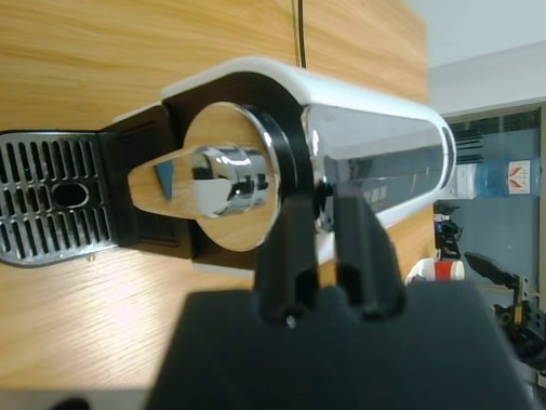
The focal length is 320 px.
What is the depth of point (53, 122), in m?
0.221
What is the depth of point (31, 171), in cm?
19.3
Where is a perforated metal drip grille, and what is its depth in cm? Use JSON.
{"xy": [36, 195], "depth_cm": 19.5}
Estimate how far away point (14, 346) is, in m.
0.204
